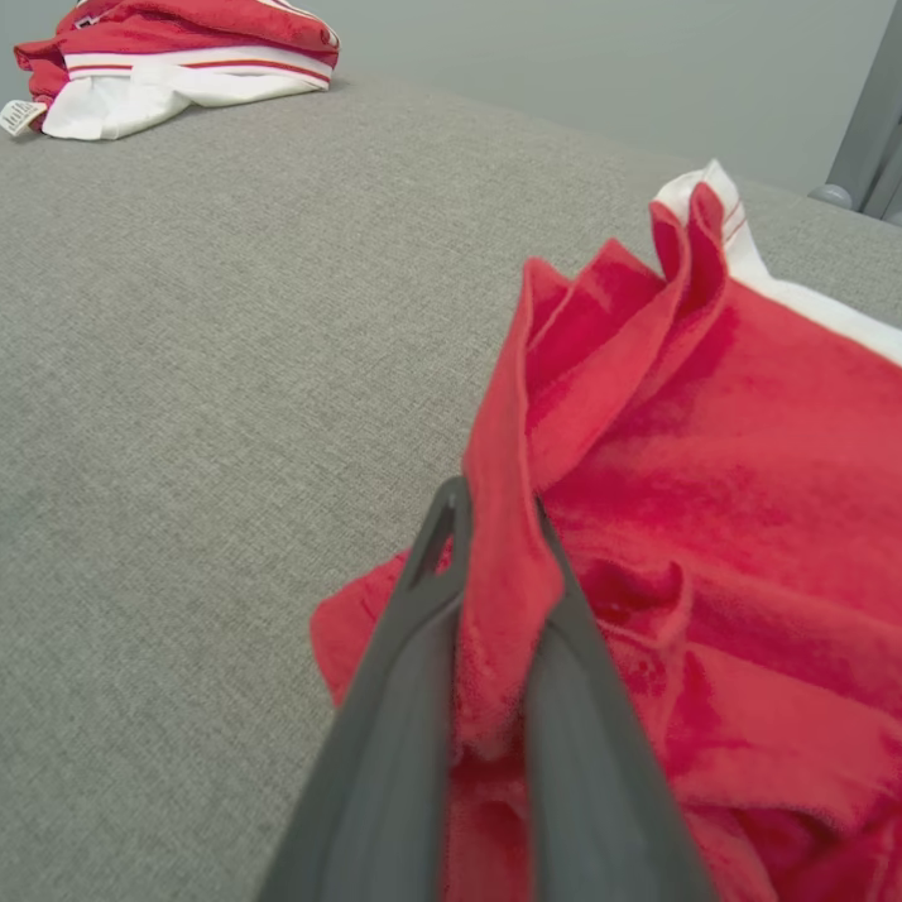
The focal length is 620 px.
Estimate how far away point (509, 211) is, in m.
0.295
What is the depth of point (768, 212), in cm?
30.2
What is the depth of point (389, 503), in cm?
19.2
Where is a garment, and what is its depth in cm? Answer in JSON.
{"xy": [145, 53], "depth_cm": 39.8}
